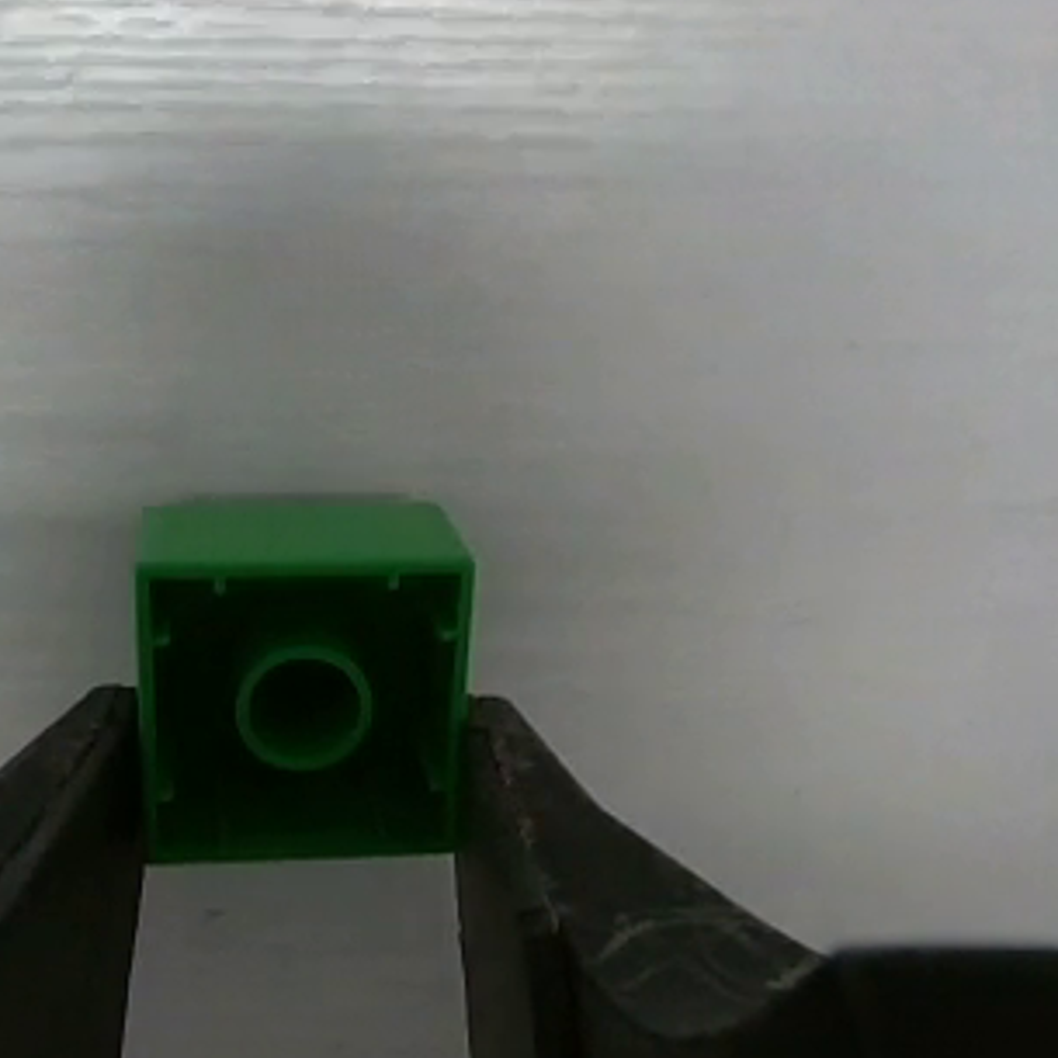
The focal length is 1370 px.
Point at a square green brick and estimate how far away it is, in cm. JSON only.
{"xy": [303, 622], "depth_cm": 13.7}
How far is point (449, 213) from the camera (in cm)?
14.7
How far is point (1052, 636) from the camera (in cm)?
16.5
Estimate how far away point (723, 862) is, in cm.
17.2
